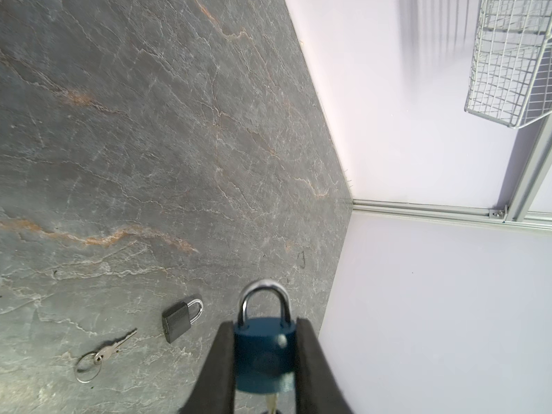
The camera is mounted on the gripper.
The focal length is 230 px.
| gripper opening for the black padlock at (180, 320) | 3.7 centimeters. |
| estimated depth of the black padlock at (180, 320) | 27.2 centimeters. |
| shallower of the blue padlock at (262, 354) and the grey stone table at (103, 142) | The blue padlock. |
